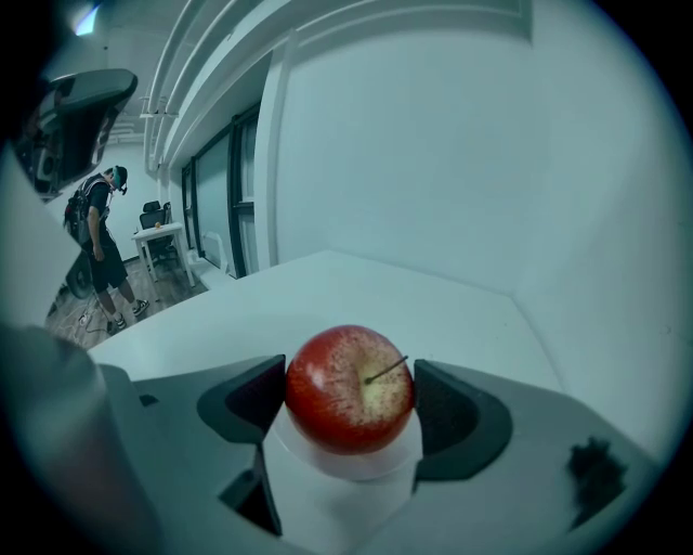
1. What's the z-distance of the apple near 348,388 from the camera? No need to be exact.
I'd estimate 61 mm.
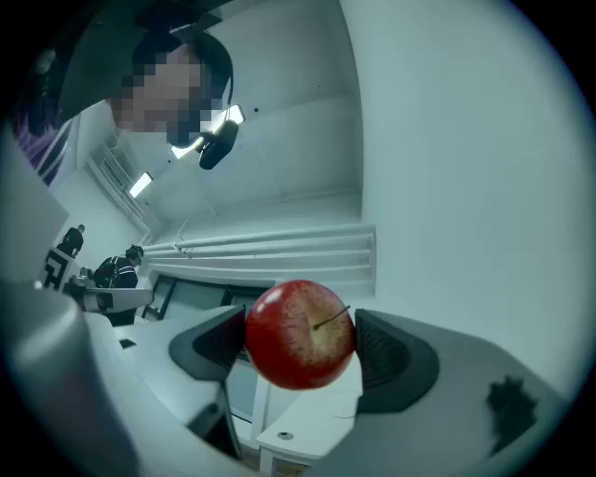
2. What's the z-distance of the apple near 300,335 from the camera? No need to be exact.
I'd estimate 70 mm.
